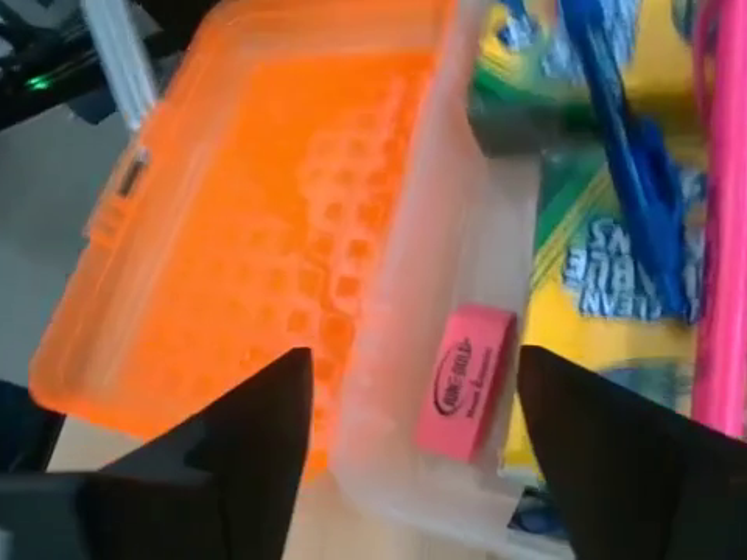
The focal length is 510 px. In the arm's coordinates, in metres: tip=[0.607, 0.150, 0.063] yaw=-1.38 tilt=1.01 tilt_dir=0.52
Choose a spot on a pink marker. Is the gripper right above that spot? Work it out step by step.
Pink marker: pixel (730, 220)
Going straight down, the gripper lands at: (485, 421)
Error right in the image ≈ 0.069 m
Error up in the image ≈ 0.028 m
Image right, in the arm's axes = (cos(yaw), sin(yaw)) = (cos(-1.38), sin(-1.38)) = (0.190, -0.982)
Image up, in the arm's axes = (-sin(yaw), cos(yaw)) = (0.982, 0.190)
Move = error right · image right + error up · image up = 0.069 · (0.190, -0.982) + 0.028 · (0.982, 0.190) = (0.041, -0.062) m
New position = tip + move = (0.607, 0.150) + (0.041, -0.062) = (0.648, 0.088) m
Distance to move = √(0.041² + (-0.062)²) = 0.074 m
Lined up (within 0.02 m)? 0.074 ≥ 0.02, so no
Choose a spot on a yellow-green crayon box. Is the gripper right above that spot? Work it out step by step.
Yellow-green crayon box: pixel (613, 265)
Going straight down, the gripper lands at: (485, 421)
Error right in the image ≈ 0.043 m
Error up in the image ≈ 0.029 m
Image right, in the arm's axes = (cos(yaw), sin(yaw)) = (cos(-1.38), sin(-1.38)) = (0.190, -0.982)
Image up, in the arm's axes = (-sin(yaw), cos(yaw)) = (0.982, 0.190)
Move = error right · image right + error up · image up = 0.043 · (0.190, -0.982) + 0.029 · (0.982, 0.190) = (0.037, -0.037) m
New position = tip + move = (0.607, 0.150) + (0.037, -0.037) = (0.644, 0.113) m
Distance to move = √(0.037² + (-0.037)²) = 0.052 m
Lined up (within 0.02 m)? 0.052 ≥ 0.02, so no
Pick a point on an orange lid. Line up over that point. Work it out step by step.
Orange lid: pixel (273, 220)
Going straight down, the gripper lands at: (485, 421)
Error right in the image ≈ -0.082 m
Error up in the image ≈ 0.100 m
Image right, in the arm's axes = (cos(yaw), sin(yaw)) = (cos(-1.38), sin(-1.38)) = (0.190, -0.982)
Image up, in the arm's axes = (-sin(yaw), cos(yaw)) = (0.982, 0.190)
Move = error right · image right + error up · image up = -0.082 · (0.190, -0.982) + 0.100 · (0.982, 0.190) = (0.083, 0.100) m
New position = tip + move = (0.607, 0.150) + (0.083, 0.100) = (0.690, 0.250) m
Distance to move = √(0.083² + 0.100²) = 0.130 m
Already lined up (within 0.02 m)? 0.130 ≥ 0.02, so no
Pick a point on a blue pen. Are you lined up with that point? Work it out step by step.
Blue pen: pixel (629, 125)
Going straight down, the gripper lands at: (485, 421)
Error right in the image ≈ 0.056 m
Error up in the image ≈ 0.065 m
Image right, in the arm's axes = (cos(yaw), sin(yaw)) = (cos(-1.38), sin(-1.38)) = (0.190, -0.982)
Image up, in the arm's axes = (-sin(yaw), cos(yaw)) = (0.982, 0.190)
Move = error right · image right + error up · image up = 0.056 · (0.190, -0.982) + 0.065 · (0.982, 0.190) = (0.074, -0.043) m
New position = tip + move = (0.607, 0.150) + (0.074, -0.043) = (0.681, 0.107) m
Distance to move = √(0.074² + (-0.043)²) = 0.086 m
Lined up (within 0.02 m)? 0.086 ≥ 0.02, so no
